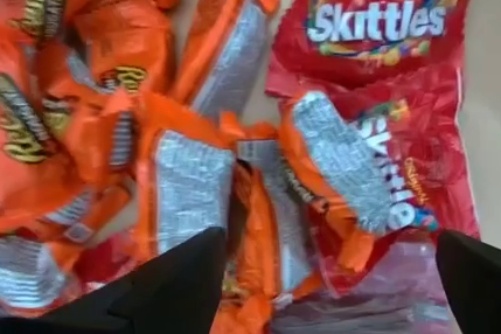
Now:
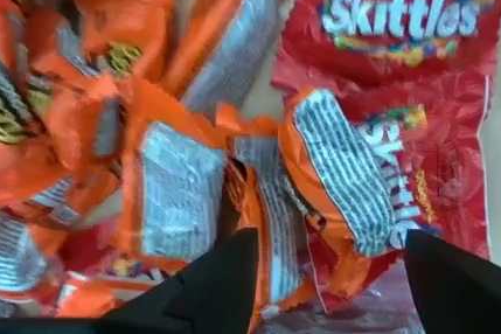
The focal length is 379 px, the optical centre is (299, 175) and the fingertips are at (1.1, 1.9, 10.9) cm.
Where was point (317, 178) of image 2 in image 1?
[317, 169]
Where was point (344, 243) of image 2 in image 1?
[347, 223]
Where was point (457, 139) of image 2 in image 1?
[437, 127]
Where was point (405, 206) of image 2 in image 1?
[398, 190]
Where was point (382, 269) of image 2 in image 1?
[383, 251]
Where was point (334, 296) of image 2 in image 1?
[341, 282]
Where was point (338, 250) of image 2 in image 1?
[342, 232]
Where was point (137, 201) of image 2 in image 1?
[152, 208]
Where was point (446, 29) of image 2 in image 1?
[418, 31]
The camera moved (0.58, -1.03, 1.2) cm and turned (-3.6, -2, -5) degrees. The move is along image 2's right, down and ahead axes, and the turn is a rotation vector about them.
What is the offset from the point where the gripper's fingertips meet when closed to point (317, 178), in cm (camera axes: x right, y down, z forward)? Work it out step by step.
Match in image 1: (317, 169)
Lens distortion: small
With the camera's turn undone = (317, 169) rotated by (3.6, 2, 5) degrees = (332, 147)
Disparity in y = 147 − 178 = -31 px
Pixels from centre = 147 − 175 = -28 px
Depth = (focal length × move down − pixels from centre × move ahead) ÷ disparity = (379 × (-1.03) − (-28) × 1.2) ÷ (-31) = (-390.37 − (-33.6)) ÷ (-31) = -356.77 ÷ (-31) = 11.5 cm
Right of the camera = (x − centre x) × depth ÷ focal length = (317 − 299) × 11.5 ÷ 379 = 0.5 cm
Down from the camera = (y − centre y) × depth ÷ focal length = (178 − 175) × 11.5 ÷ 379 = 0.1 cm
Offset = (right, down, depth) − fingertips = (0.5, 0.1, 11.5) − (1.1, 1.9, 10.9) = (-0.6, -1.8, 0.6) cm
If I closed now, would that point be between the fingertips? maybe
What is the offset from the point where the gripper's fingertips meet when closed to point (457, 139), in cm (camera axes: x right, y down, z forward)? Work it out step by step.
Match in image 1: (437, 127)
Lens distortion: small
With the camera's turn undone = (437, 127) rotated by (3.6, 2, 5) degrees = (458, 115)
Disparity in y = 115 − 139 = -24 px
Pixels from centre = 115 − 175 = -60 px
Depth = (focal length × move down − pixels from centre × move ahead) ÷ disparity = (379 × (-1.03) − (-60) × 1.2) ÷ (-24) = (-390.37 − (-72)) ÷ (-24) = -318.37 ÷ (-24) = 13.3 cm
Right of the camera = (x − centre x) × depth ÷ focal length = (457 − 299) × 13.3 ÷ 379 = 5.5 cm
Down from the camera = (y − centre y) × depth ÷ focal length = (139 − 175) × 13.3 ÷ 379 = -1.3 cm
Offset = (right, down, depth) − fingertips = (5.5, -1.3, 13.3) − (1.1, 1.9, 10.9) = (4.4, -3.2, 2.4) cm
If I closed now, would that point be between the fingertips? no
